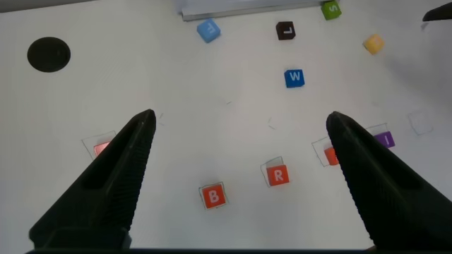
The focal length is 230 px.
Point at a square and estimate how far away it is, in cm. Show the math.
Location: (212, 191)
Edge pixels: (211, 186), (216, 207)
Apparent size = sqrt((216 - 211)^2 + (207 - 186)^2) = 22 px
Real size: about 3.3 cm
Distance = focal length * real size / apparent size = 230 * 3.3 / 22 = 34.5 cm
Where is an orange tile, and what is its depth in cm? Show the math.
Location: (277, 172)
Edge pixels: (268, 177), (287, 173)
Apparent size = sqrt((287 - 268)^2 + (177 - 173)^2) = 19 px
Real size: about 3.2 cm
Distance = focal length * real size / apparent size = 230 * 3.2 / 19 = 38.7 cm
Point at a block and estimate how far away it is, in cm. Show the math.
Location: (209, 31)
Edge pixels: (203, 22), (214, 38)
Apparent size = sqrt((214 - 203)^2 + (38 - 22)^2) = 19 px
Real size: about 3.3 cm
Distance = focal length * real size / apparent size = 230 * 3.3 / 19 = 39.9 cm
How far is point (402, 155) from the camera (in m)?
0.447
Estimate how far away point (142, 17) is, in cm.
38.8
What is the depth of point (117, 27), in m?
0.377
